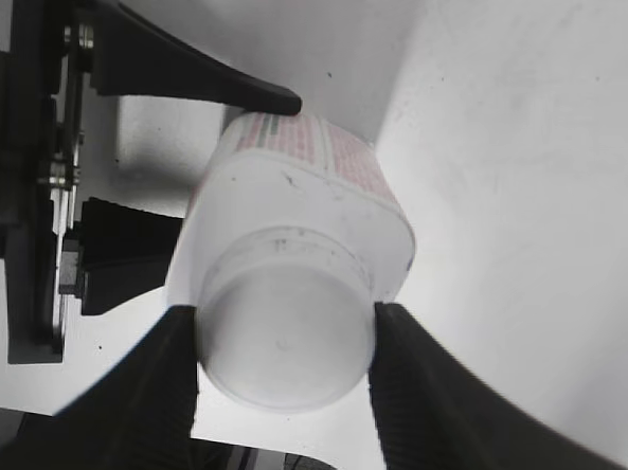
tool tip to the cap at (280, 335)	1.2 centimeters
